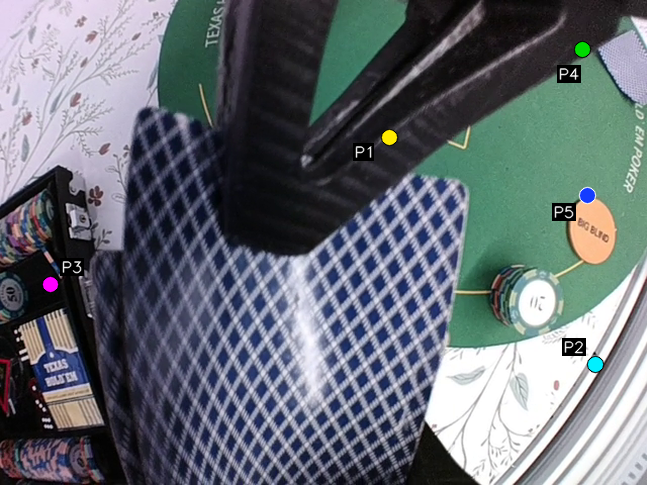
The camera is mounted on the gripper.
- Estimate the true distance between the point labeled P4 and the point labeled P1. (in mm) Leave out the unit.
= 40
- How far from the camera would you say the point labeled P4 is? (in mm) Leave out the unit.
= 41
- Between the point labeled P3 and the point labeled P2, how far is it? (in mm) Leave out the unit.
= 459
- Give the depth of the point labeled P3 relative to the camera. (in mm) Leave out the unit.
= 222
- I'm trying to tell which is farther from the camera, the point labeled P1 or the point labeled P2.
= point labeled P2
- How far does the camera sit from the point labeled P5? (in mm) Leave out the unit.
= 205
